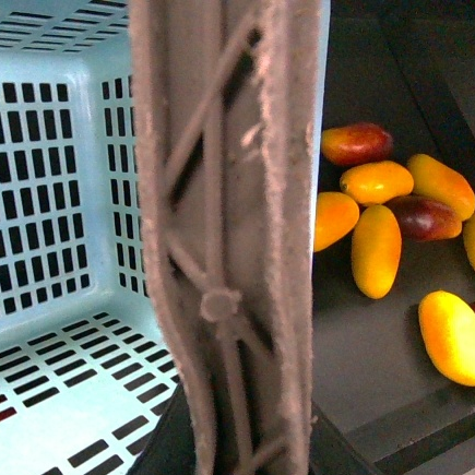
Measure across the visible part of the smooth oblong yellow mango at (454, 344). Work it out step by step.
True size ≈ 12.0 cm
Endpoints: (441, 291), (465, 385)
Apparent size = √((465 - 441)² + (385 - 291)²) = 97 px
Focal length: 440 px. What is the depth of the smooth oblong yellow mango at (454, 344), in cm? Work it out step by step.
Depth = focal length × true size / apparent size = 440 × 12.0 / 97 = 54.4 cm
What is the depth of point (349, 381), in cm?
51.8
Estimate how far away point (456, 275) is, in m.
0.655
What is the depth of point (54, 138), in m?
0.321
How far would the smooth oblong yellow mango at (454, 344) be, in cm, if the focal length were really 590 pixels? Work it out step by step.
Depth = focal length × true size / apparent size = 590 × 12.0 / 97 = 73.0 cm
